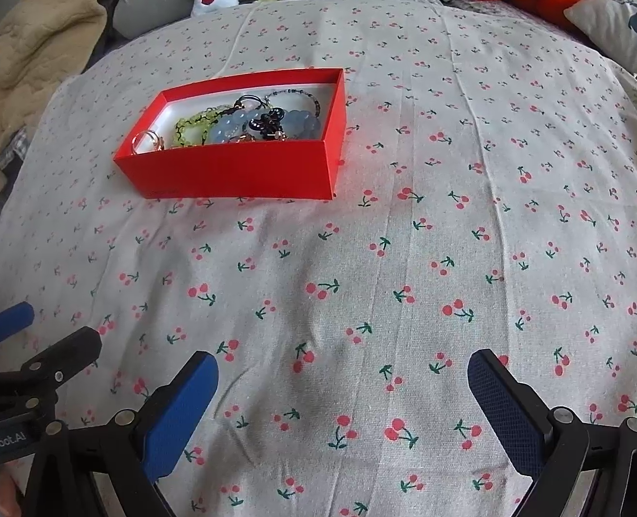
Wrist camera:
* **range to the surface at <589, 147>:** 203mm
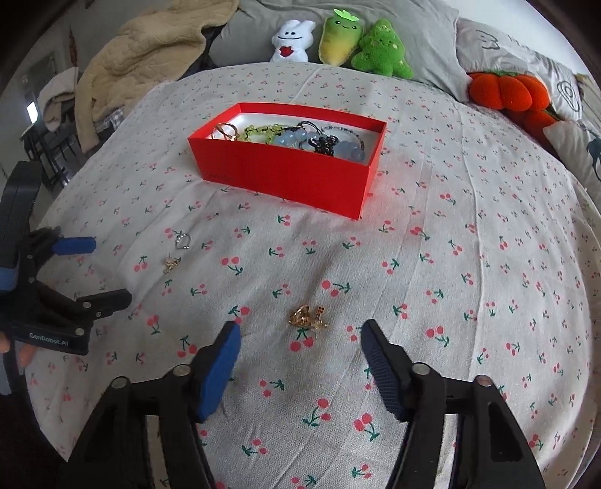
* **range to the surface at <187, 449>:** 40mm
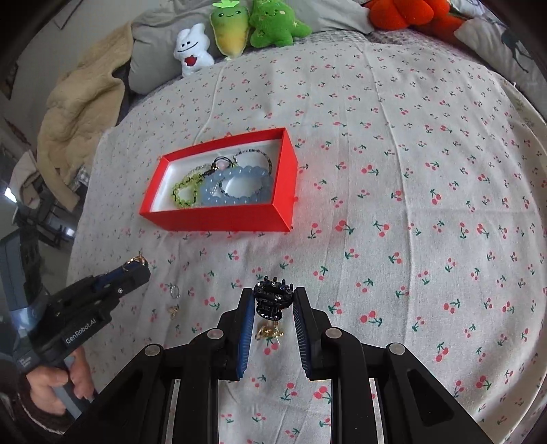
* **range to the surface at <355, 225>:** 185mm
